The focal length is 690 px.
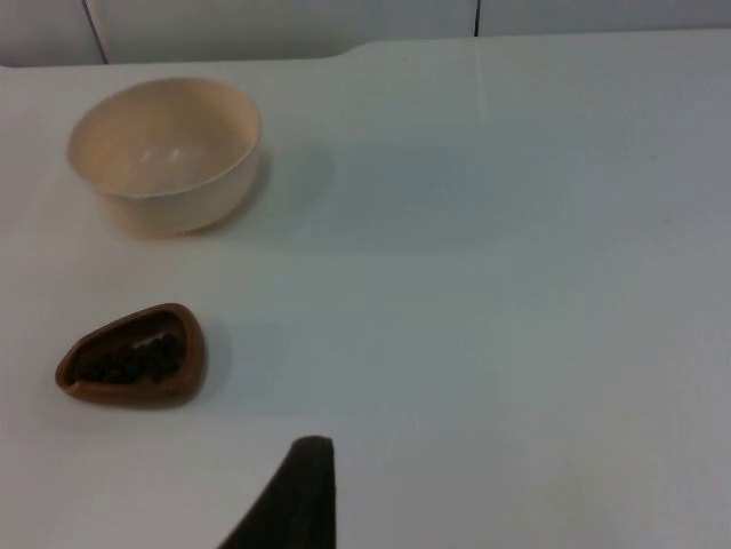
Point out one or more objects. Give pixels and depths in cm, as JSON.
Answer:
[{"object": "small brown cup", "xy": [131, 358], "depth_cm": 47.2}, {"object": "pale peach bowl", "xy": [166, 154], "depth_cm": 60.1}]

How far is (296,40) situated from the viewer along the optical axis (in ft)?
2.424

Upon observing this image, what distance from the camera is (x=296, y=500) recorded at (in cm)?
9.4

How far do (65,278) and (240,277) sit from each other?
135 millimetres

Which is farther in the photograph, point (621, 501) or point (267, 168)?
point (267, 168)

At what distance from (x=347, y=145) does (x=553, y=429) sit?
1.046 ft

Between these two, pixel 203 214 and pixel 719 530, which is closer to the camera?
pixel 719 530

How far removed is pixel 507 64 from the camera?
27.37 inches

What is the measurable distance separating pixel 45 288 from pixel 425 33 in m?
0.451

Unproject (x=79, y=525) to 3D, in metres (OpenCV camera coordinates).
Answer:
(-0.166, 0.135, 0.409)

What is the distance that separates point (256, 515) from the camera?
9.1 cm

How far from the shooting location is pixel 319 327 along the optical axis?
1.619ft

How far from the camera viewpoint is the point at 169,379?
455mm

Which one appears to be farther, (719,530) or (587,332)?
(587,332)

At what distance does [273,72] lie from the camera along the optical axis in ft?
2.325

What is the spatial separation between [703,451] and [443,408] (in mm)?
154

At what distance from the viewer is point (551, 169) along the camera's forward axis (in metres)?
0.589

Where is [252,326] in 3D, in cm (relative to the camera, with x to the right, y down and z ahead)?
(-8.0, 2.3, 49.8)
